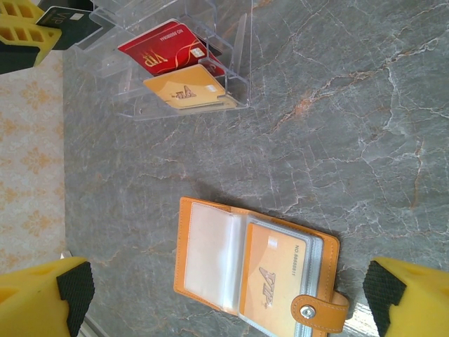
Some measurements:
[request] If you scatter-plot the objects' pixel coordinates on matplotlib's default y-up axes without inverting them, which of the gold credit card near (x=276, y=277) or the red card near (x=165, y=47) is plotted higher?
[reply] the gold credit card
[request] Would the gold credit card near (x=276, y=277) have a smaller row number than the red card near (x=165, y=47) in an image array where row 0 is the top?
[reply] no
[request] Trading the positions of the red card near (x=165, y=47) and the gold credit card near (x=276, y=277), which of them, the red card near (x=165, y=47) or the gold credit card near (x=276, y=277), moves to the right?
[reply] the red card
